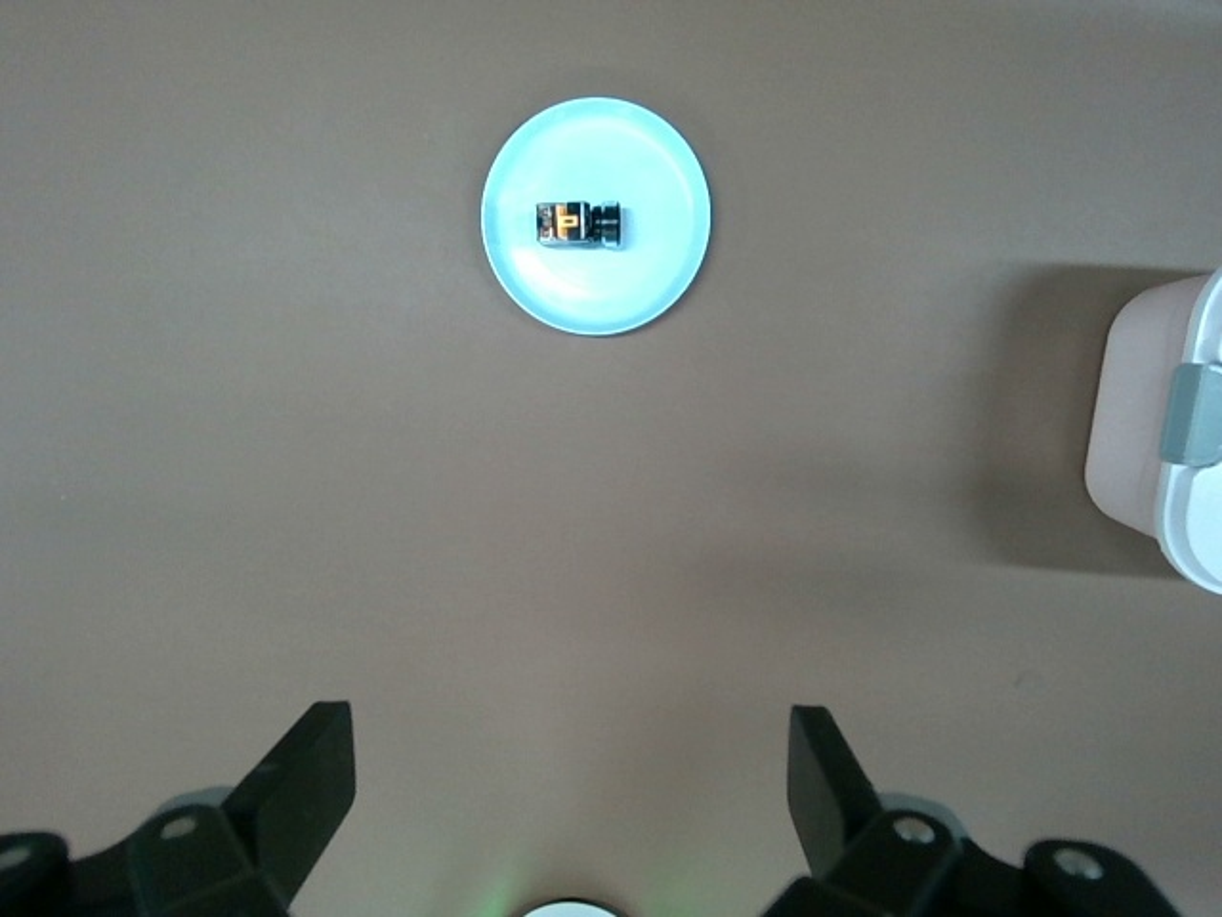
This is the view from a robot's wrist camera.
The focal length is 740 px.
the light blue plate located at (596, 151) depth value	60.0 cm
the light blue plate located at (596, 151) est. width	18.5 cm
